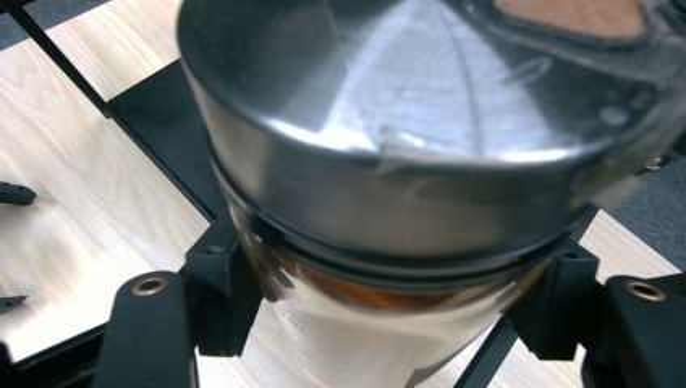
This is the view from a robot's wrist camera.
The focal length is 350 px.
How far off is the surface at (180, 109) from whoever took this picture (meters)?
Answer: 0.350 meters.
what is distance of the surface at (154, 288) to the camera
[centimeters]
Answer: 6.7 centimeters.
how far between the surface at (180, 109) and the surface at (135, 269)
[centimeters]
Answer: 15.8 centimeters.
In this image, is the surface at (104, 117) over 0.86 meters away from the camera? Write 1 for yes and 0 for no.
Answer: 0
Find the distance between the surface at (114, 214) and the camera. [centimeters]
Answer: 31.5 centimeters.
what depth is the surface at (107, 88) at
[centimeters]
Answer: 35.9 centimeters.
